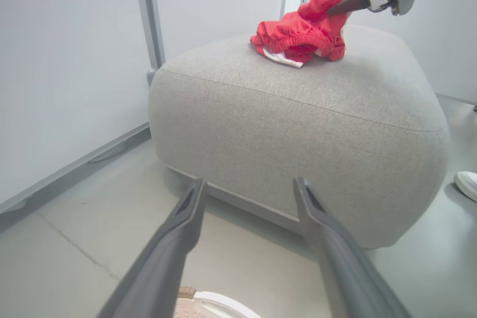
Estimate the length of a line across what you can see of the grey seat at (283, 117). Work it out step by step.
True span ≈ 52.3 cm
Opposite edges: (150, 85), (448, 158)
Apparent span = √((448 − 150)² + (158 − 85)²) = 307 px
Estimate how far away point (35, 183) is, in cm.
49.3
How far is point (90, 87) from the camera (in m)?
0.542
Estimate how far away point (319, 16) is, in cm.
35.8
